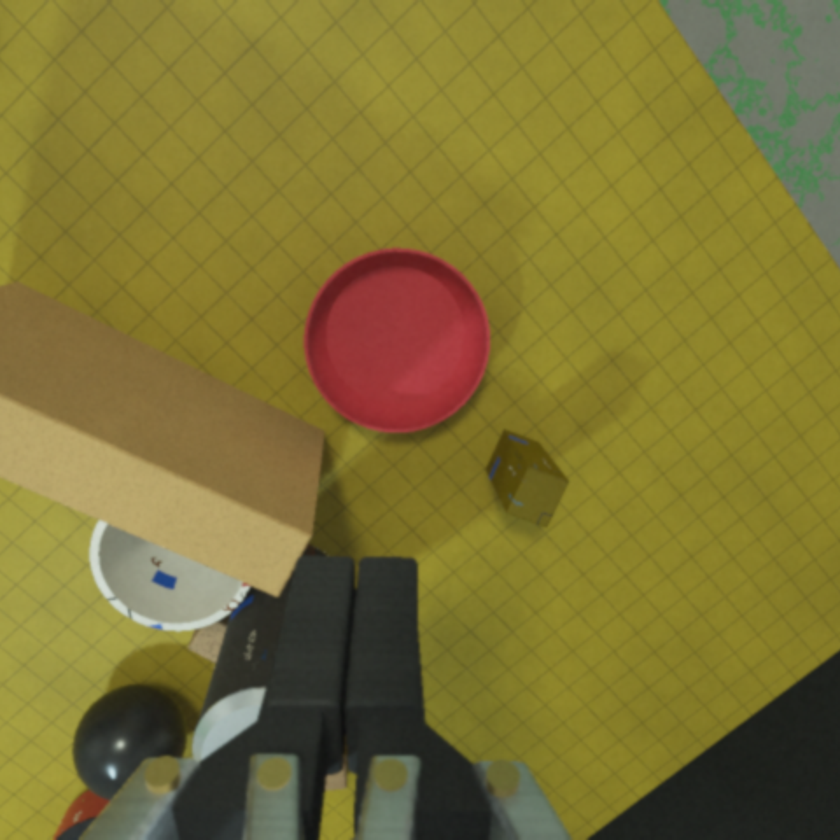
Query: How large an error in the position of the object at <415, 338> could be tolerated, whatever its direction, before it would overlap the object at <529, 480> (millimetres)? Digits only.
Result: 32
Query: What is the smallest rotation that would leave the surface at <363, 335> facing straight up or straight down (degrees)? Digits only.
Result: 0
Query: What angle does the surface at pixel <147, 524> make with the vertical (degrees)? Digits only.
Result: 90
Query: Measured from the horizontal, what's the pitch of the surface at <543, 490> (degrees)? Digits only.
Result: 0
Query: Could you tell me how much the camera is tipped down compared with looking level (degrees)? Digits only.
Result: 73
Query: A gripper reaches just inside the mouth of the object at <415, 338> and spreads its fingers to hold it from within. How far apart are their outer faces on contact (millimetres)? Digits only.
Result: 84
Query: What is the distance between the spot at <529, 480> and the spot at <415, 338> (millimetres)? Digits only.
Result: 90
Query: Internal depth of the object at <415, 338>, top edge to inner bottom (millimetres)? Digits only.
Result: 19
